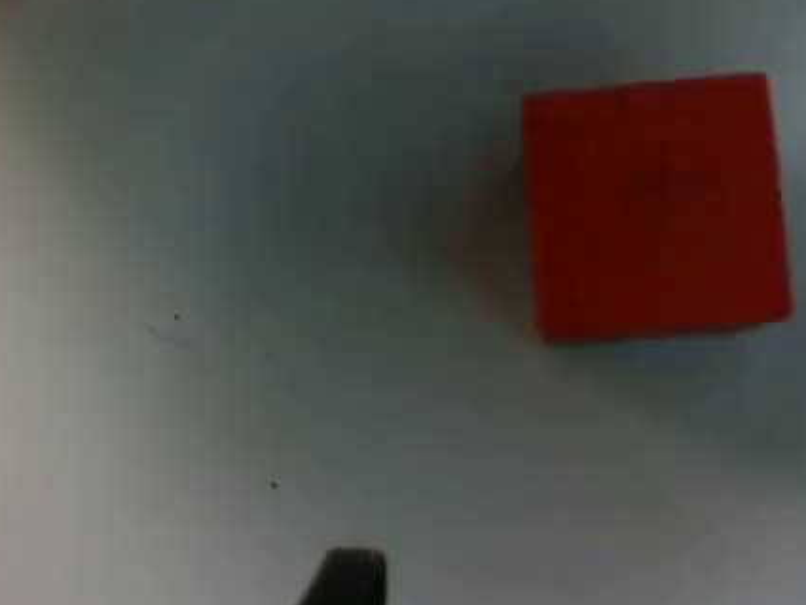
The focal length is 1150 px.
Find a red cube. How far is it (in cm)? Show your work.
Pixel: (657, 234)
Edge pixels: (644, 83), (667, 335)
Apparent span = √((667 - 644)² + (335 - 83)²) = 253 px
Actual span ≈ 5.1 cm
Distance = focal length · actual span / apparent span = 1150 · 5.1 / 253 = 23.2 cm
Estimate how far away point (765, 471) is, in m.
0.27
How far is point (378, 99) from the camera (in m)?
0.29
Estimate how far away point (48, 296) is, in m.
0.29
